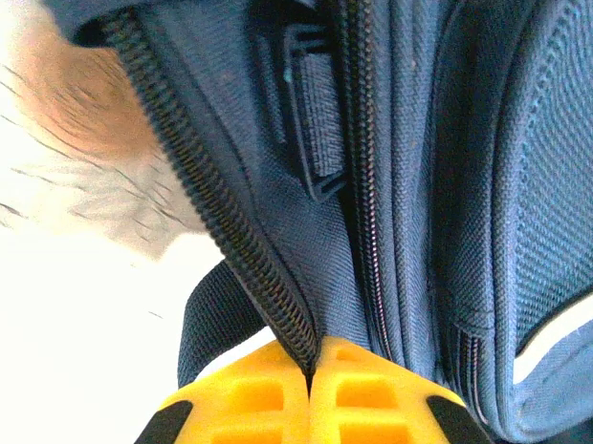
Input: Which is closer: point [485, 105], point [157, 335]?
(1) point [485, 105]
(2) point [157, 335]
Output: (1)
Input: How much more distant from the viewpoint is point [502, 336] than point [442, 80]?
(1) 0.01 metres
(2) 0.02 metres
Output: (2)
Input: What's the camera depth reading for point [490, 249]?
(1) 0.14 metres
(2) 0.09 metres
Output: (2)
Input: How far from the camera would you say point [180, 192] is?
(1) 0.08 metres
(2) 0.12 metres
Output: (2)
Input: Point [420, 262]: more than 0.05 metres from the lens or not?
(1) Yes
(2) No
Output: (1)
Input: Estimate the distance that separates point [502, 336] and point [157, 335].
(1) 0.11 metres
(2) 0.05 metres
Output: (1)
